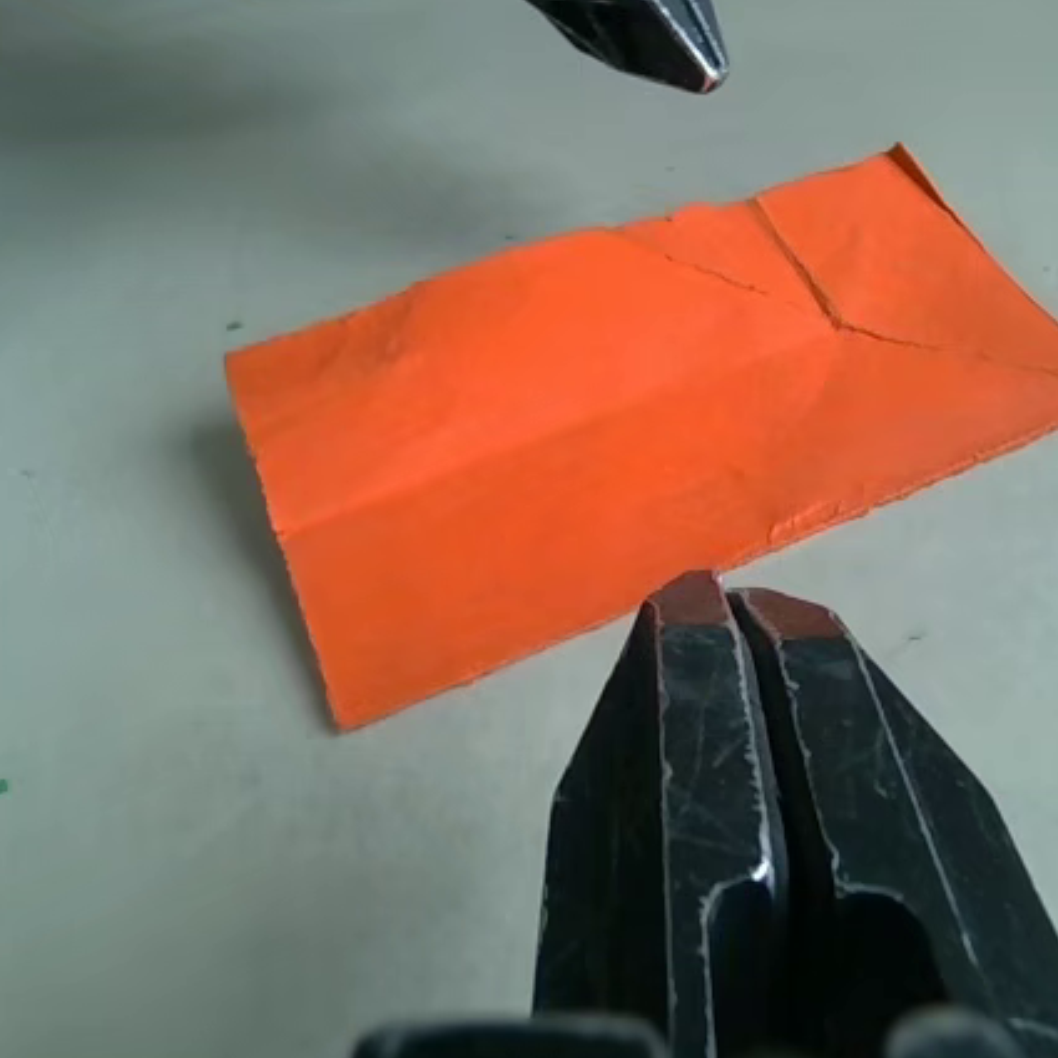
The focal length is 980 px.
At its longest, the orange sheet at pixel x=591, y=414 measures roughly 15 centimeters.
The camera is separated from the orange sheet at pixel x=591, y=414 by 17 centimeters.
